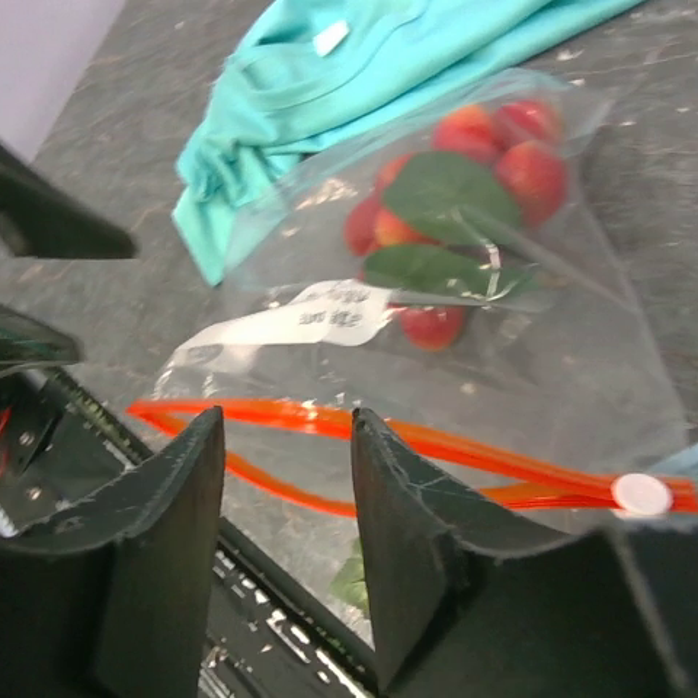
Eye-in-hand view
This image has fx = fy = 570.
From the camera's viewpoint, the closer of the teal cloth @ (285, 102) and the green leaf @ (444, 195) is the green leaf.
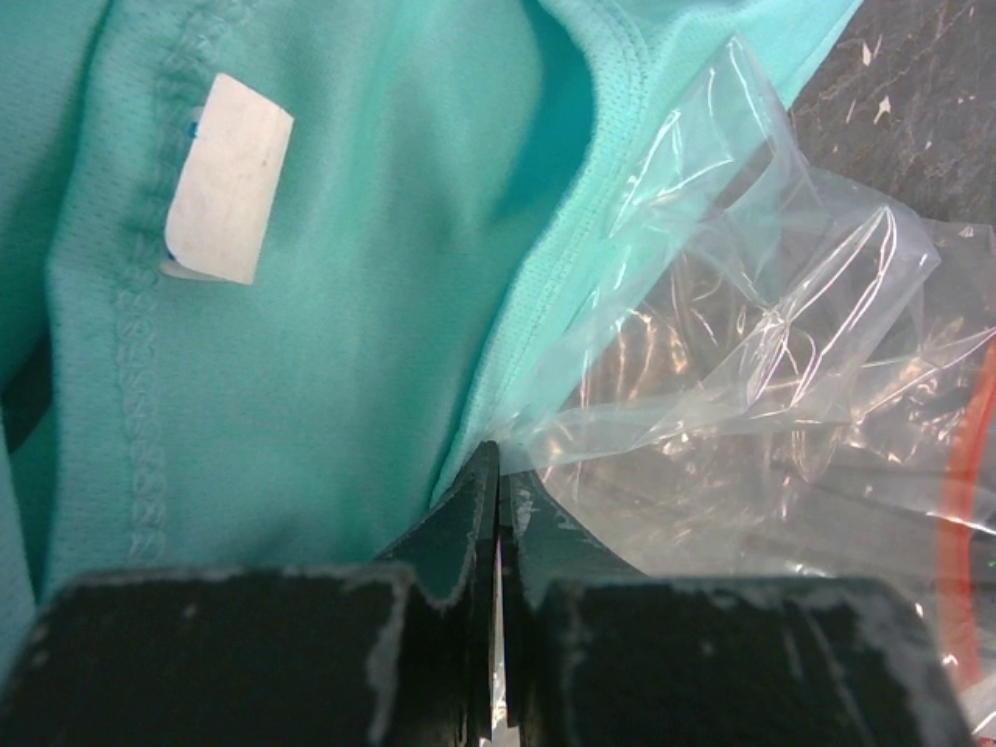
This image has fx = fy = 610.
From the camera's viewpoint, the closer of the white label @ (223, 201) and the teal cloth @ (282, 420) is the white label.
